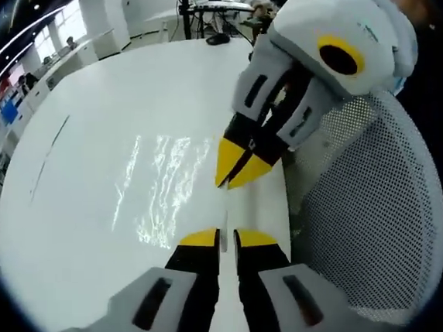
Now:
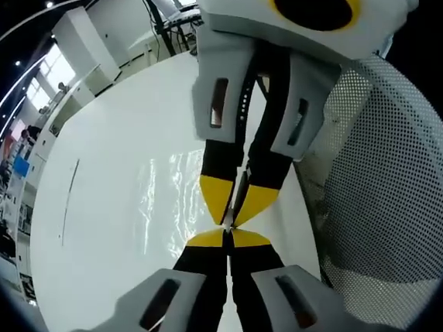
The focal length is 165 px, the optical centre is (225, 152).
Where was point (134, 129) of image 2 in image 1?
[129, 101]
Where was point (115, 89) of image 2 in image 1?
[123, 57]
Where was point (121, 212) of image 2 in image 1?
[96, 181]
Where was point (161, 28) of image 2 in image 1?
[185, 9]
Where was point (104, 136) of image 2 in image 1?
[98, 100]
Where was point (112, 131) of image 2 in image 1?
[107, 98]
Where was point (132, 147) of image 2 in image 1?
[123, 118]
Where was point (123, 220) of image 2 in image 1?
[96, 190]
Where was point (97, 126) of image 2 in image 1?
[94, 89]
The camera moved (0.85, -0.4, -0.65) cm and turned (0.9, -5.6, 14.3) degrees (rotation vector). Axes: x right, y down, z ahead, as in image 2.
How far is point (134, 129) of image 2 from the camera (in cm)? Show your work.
In image 1: (129, 101)
Lens distortion: too large to triangulate
Estimated depth ≈ 37.9 cm
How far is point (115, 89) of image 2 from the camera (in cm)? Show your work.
In image 1: (123, 57)
Lens distortion: too large to triangulate
Estimated depth ≈ 64.2 cm
